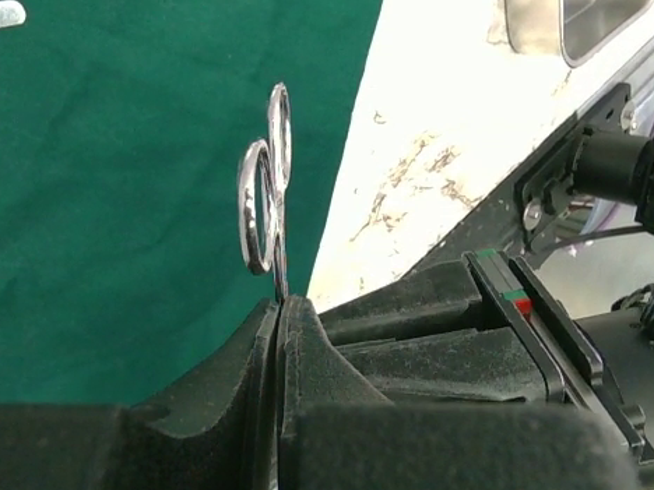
In camera coordinates, pixel [267, 327] has a depth of 116 millimetres.
The cloth @ [66, 207] appears at a camera distance of 226 millimetres.
The 3D distance between pixel [587, 318] and the cloth @ [66, 207] comes to 206 millimetres.
The camera sees pixel [210, 140] at a depth of 263 millimetres.
In terms of distance to the camera, between pixel [295, 164] and pixel [463, 25] the larger belongs to pixel [463, 25].
The distance from the camera to pixel [376, 106] comes out to 338 millimetres.
Taking depth into account, pixel [376, 106] and pixel [267, 327] are 248 millimetres apart.
